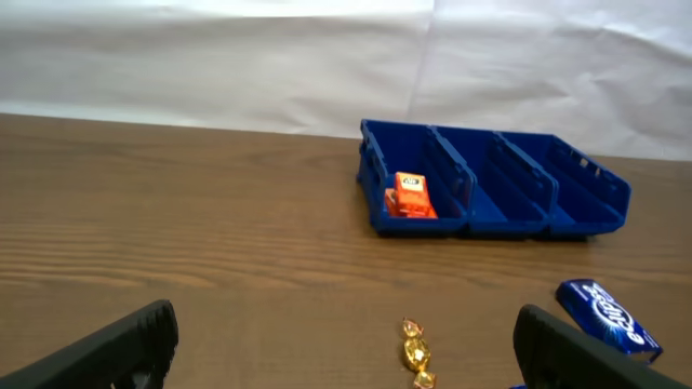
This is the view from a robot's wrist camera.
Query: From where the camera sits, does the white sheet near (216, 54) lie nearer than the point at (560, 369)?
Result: No
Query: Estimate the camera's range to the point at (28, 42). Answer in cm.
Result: 50.3 centimetres
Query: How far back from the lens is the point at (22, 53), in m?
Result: 0.510 metres
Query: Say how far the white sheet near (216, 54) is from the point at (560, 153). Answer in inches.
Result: 20.7 inches
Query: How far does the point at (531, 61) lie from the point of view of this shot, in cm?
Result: 57.8 centimetres
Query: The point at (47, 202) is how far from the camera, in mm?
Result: 380 millimetres
